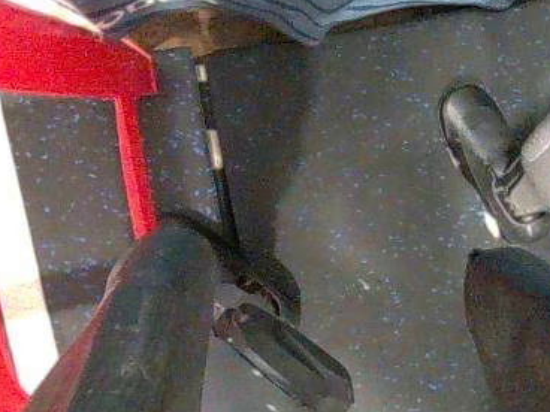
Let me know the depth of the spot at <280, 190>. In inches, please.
~27.2 inches
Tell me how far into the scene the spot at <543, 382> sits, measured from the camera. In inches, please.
~2.9 inches
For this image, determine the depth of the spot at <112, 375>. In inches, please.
~2.5 inches
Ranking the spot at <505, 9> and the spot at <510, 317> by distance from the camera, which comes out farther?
the spot at <505, 9>
